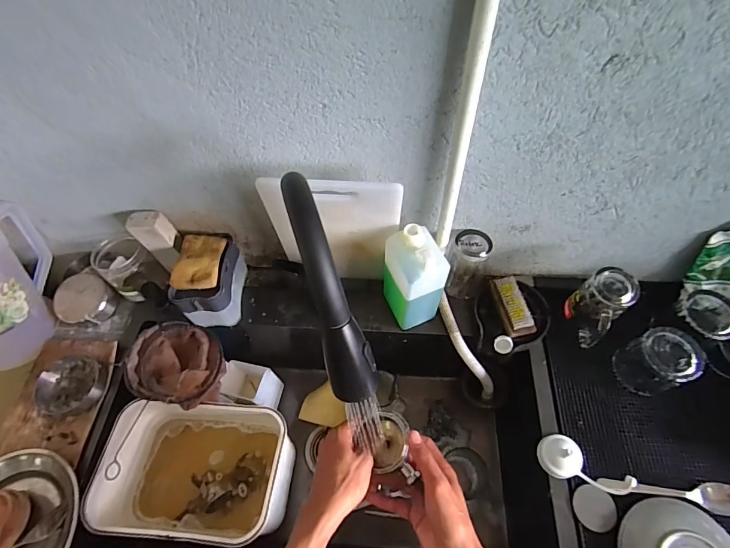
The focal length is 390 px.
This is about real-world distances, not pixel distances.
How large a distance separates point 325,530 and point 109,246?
62.1cm

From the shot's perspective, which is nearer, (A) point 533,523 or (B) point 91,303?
(A) point 533,523

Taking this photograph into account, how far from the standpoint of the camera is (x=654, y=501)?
22.66 inches

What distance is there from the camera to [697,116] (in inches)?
17.81

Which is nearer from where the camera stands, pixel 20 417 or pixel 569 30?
pixel 569 30

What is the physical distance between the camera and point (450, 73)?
42.5 cm

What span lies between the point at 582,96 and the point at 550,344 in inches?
16.39

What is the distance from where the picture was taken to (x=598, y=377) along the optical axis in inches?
26.19

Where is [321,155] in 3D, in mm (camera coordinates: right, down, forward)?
(-60, -161, 535)

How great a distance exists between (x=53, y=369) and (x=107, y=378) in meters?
0.092

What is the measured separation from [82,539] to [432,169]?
70.9 cm

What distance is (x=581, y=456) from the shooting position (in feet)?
1.918

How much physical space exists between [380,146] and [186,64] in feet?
0.787

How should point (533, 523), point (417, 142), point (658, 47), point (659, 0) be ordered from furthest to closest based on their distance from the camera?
point (533, 523)
point (417, 142)
point (658, 47)
point (659, 0)

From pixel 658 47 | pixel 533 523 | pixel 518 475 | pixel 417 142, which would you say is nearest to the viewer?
pixel 658 47

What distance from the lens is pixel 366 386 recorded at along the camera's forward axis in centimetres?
40.3

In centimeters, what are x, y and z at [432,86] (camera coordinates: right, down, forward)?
(7.5, -20.8, 43.8)

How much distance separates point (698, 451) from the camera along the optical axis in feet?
2.021

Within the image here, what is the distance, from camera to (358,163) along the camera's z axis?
543 mm

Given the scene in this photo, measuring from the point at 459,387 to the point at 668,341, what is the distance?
37.7cm

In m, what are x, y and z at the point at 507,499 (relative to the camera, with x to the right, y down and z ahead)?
(0.266, 0.423, 0.739)

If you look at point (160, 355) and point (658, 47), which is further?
point (160, 355)

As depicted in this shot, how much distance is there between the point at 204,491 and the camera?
2.338 ft
